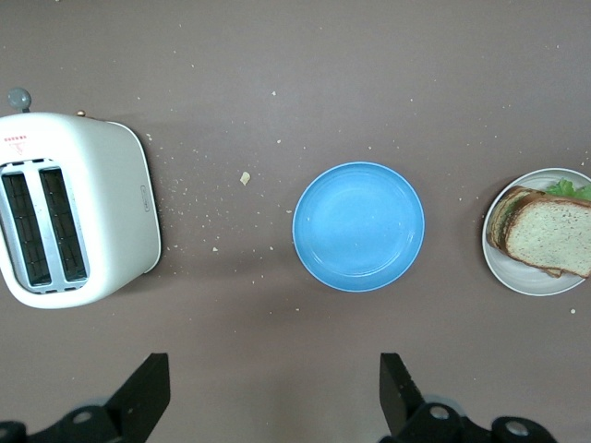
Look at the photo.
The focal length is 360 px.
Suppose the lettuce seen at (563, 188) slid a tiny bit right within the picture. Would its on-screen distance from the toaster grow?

Yes.

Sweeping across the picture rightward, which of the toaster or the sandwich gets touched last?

The sandwich.

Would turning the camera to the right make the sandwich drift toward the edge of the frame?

No.

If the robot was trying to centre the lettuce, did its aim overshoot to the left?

Yes.

